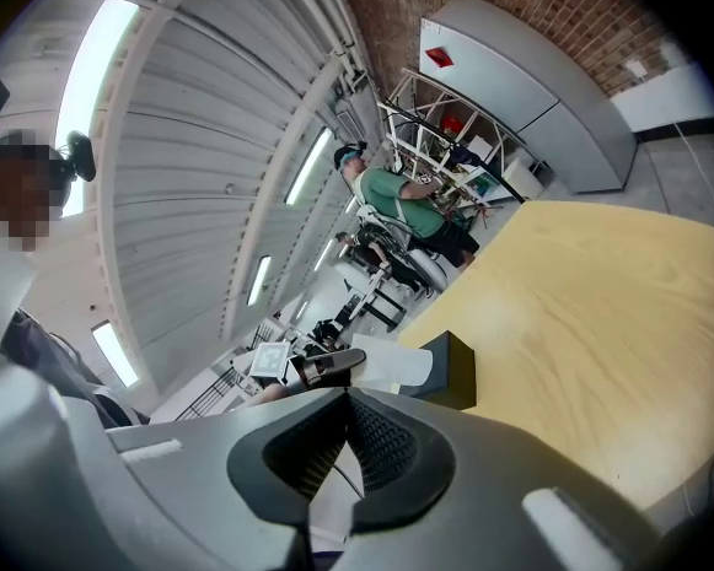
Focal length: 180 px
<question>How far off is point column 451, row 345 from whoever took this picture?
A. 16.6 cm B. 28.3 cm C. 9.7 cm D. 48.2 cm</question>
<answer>B</answer>
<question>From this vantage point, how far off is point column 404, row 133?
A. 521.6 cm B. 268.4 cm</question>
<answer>B</answer>
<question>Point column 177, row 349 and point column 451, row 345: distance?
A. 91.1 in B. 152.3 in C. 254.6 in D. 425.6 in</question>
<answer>B</answer>
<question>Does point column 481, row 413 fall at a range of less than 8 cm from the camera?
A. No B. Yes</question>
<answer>A</answer>
